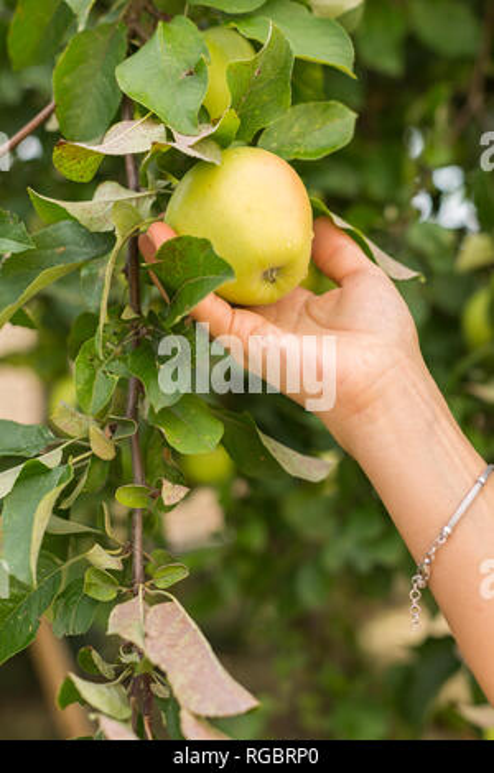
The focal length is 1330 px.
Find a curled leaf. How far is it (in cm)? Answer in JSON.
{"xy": [191, 665], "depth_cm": 56.0}
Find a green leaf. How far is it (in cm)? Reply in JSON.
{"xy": [93, 208], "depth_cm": 63.9}
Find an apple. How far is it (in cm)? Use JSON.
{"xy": [249, 221], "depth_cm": 62.5}
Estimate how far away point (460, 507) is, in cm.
69.4
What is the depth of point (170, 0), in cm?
69.7
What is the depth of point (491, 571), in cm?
67.8
